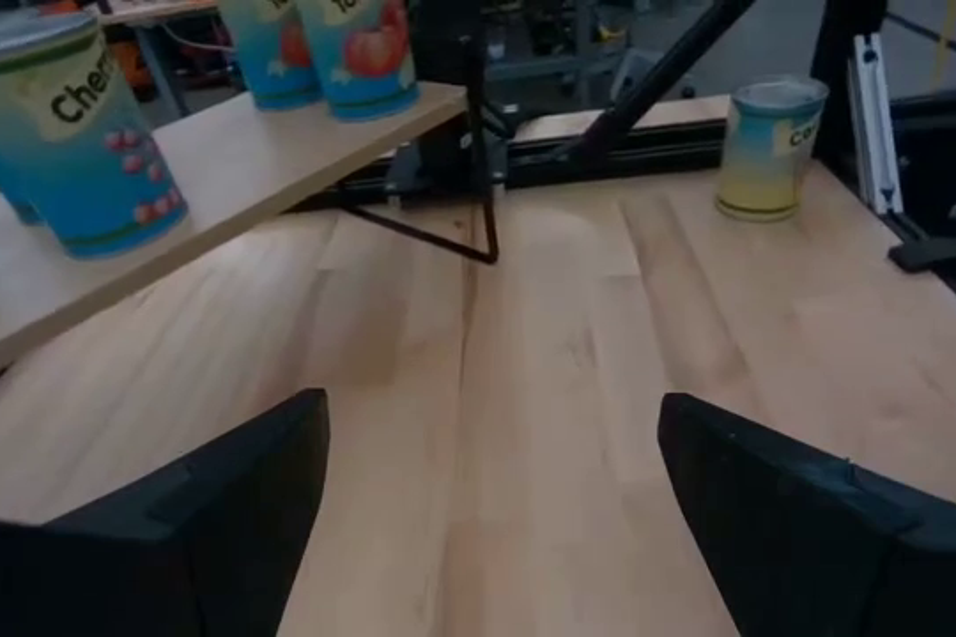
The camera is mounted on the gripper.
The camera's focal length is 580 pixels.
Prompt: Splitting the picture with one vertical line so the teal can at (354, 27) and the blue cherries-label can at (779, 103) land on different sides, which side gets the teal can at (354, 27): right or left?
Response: left

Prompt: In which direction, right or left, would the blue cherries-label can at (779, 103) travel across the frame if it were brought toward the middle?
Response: left

